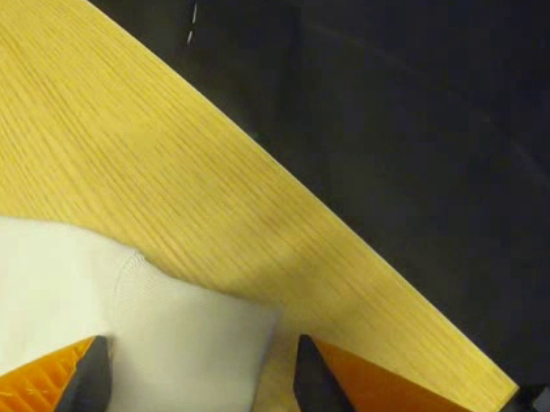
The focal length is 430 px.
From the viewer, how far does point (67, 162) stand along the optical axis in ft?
0.618

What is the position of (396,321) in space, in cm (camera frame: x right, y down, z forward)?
(5.6, 5.9, 18.0)

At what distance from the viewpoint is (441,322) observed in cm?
18.3

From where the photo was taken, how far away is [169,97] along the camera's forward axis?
0.713 ft

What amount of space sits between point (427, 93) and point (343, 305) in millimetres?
412

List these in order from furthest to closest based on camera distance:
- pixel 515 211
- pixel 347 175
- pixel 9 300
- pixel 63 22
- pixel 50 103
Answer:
pixel 347 175, pixel 515 211, pixel 63 22, pixel 50 103, pixel 9 300

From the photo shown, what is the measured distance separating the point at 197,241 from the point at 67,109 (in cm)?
11.2

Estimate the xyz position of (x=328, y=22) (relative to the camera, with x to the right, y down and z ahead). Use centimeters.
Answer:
(8.5, -29.0, 54.3)

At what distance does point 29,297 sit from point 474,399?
0.695ft

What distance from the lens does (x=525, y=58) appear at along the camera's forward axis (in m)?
0.377

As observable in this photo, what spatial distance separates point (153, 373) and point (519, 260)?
0.511 metres

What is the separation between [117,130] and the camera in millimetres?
202

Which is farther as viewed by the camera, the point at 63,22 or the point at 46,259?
the point at 63,22

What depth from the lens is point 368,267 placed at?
0.623ft

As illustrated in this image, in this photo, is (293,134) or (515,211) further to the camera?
(293,134)

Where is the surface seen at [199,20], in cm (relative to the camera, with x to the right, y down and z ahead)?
(-13.8, -41.7, 74.8)

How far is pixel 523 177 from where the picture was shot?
447mm

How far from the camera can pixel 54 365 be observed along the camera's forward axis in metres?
0.112

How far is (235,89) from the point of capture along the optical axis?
792 millimetres

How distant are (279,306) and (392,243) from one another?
53.2cm

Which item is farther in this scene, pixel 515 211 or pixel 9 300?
pixel 515 211

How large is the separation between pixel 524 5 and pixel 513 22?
27 mm

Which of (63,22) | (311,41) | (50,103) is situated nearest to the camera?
(50,103)
